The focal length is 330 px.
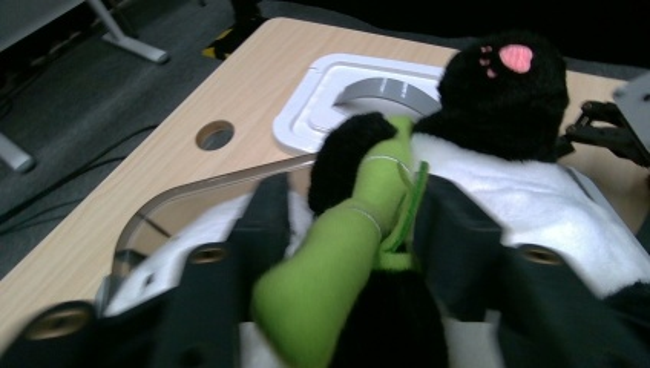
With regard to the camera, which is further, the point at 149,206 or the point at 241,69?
the point at 241,69

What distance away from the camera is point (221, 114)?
1.396 feet

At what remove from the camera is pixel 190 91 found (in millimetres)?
1486

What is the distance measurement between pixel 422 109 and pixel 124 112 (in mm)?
1518

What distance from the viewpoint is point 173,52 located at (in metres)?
1.688

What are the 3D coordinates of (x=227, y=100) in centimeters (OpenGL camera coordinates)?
(-12.6, 10.9, -43.8)

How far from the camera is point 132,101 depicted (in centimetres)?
150.2

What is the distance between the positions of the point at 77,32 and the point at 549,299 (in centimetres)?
248.2

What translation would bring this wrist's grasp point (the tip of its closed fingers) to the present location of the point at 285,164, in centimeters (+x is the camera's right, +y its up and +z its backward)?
(-3.3, 1.8, -8.6)

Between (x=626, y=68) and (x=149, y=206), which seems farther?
(x=626, y=68)

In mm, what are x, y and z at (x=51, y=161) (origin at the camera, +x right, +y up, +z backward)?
(-1122, 89, -1356)

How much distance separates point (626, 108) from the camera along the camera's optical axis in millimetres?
203

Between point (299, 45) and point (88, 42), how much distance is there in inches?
78.68

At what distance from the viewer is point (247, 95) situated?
437 mm

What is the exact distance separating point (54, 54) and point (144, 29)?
0.495 meters

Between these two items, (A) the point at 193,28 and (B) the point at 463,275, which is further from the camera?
(A) the point at 193,28

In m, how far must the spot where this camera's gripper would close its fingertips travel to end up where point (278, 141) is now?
0.274

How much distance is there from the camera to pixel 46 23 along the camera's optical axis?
1.601 m

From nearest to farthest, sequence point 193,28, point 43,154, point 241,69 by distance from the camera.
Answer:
1. point 241,69
2. point 43,154
3. point 193,28

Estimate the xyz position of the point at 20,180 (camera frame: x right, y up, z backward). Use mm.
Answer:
(-1214, 12, -1320)

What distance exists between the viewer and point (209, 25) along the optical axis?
1.793m

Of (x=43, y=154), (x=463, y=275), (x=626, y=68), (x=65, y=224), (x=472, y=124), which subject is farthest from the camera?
(x=43, y=154)

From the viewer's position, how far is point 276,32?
0.510m

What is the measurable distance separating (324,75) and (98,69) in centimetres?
177.3

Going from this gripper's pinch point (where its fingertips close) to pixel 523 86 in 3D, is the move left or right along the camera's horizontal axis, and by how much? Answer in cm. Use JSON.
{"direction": "right", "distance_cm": 8.7}

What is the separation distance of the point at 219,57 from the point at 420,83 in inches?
56.29

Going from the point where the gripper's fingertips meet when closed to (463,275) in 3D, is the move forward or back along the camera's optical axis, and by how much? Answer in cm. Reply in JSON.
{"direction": "back", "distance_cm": 3.6}
